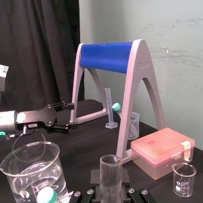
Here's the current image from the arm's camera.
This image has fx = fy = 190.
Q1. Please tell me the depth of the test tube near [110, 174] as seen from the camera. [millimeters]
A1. Approx. 142 millimeters.

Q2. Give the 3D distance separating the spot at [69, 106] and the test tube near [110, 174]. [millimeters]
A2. Approx. 389 millimeters.

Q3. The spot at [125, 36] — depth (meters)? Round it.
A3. Approx. 1.02 meters.

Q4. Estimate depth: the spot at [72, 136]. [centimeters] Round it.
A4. Approx. 60 centimeters.

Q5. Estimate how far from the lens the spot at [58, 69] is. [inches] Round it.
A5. Approx. 39 inches.

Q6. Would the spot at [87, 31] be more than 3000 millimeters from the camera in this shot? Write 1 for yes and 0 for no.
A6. 0

